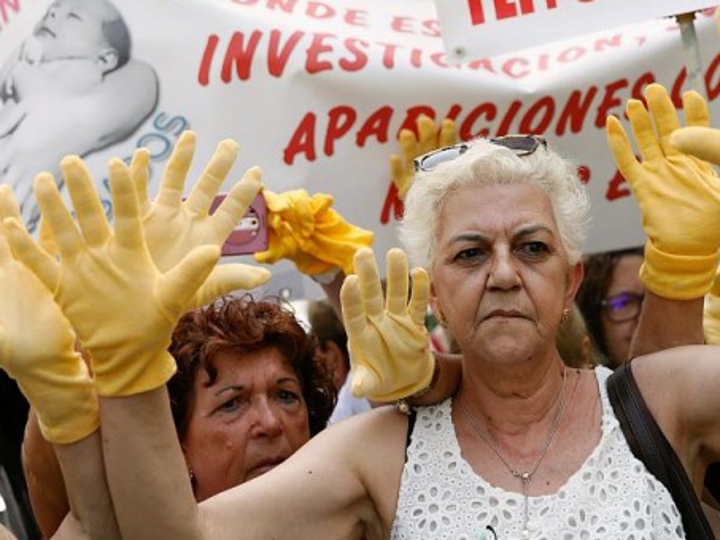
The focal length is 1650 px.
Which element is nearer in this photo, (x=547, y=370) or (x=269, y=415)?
(x=547, y=370)

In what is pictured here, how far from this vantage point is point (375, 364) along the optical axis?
10.1 feet

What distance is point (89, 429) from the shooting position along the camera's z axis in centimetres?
290

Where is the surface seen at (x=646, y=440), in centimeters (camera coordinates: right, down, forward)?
(53, 32, 304)

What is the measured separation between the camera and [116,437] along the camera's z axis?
113 inches

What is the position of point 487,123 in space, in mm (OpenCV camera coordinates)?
(355, -410, 4588)

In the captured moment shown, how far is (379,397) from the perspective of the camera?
3150 mm

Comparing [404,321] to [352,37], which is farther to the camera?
[352,37]

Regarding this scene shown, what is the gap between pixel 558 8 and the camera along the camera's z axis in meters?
4.12

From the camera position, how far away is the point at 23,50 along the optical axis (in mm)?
4490

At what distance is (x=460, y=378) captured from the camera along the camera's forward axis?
3386 millimetres

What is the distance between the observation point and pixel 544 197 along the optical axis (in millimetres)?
3281

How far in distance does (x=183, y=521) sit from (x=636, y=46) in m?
2.25

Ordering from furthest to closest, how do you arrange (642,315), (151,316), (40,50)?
(40,50) > (642,315) > (151,316)

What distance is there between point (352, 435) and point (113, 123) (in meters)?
1.55

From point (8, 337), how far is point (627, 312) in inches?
103

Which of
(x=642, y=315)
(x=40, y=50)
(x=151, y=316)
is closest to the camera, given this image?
(x=151, y=316)

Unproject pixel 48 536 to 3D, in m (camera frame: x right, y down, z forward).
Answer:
(-0.65, 0.56, 3.47)

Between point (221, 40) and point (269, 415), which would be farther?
point (221, 40)

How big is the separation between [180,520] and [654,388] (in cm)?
92

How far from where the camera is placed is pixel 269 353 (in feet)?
13.0

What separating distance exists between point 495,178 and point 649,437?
23.8 inches

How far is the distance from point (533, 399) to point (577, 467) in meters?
0.21
